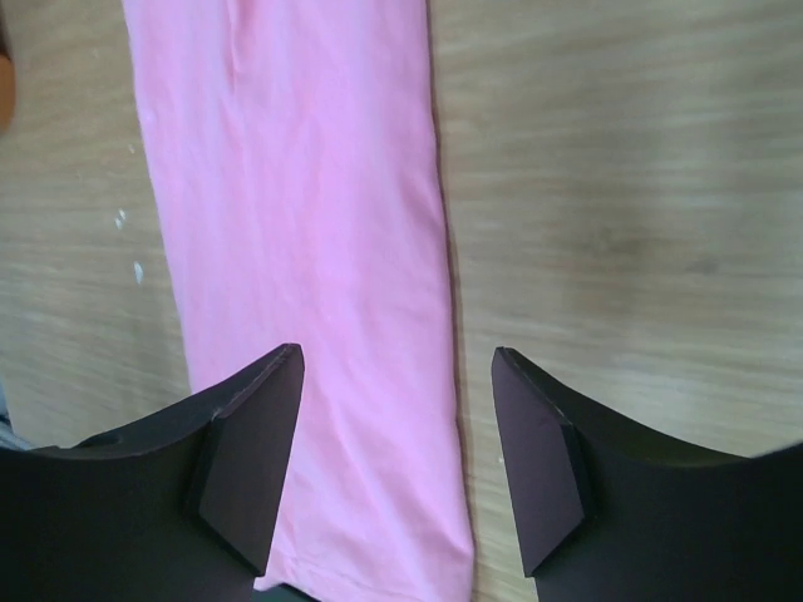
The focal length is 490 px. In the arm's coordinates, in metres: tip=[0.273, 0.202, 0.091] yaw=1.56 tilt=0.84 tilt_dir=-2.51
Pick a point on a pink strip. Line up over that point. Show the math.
Pink strip: at (301, 190)
Spot straight below the gripper: (502, 306)
Gap right in the image ≈ -0.112 m
Gap up in the image ≈ 0.049 m
Image right, in the arm's axes = (cos(yaw), sin(yaw)) = (cos(1.56), sin(1.56)) = (0.011, 1.000)
Image up, in the arm's axes = (-sin(yaw), cos(yaw)) = (-1.000, 0.011)
Move = gap right × image right + gap up × image up = -0.112 × (0.011, 1.000) + 0.049 × (-1.000, 0.011) = (-0.050, -0.111) m
New position = tip + move = (0.273, 0.202) + (-0.050, -0.111) = (0.223, 0.091) m
Distance to move = √((-0.050)² + (-0.111)²) = 0.122 m
Lined up before the move (within 0.02 m)? 0.122 ≥ 0.02, so no
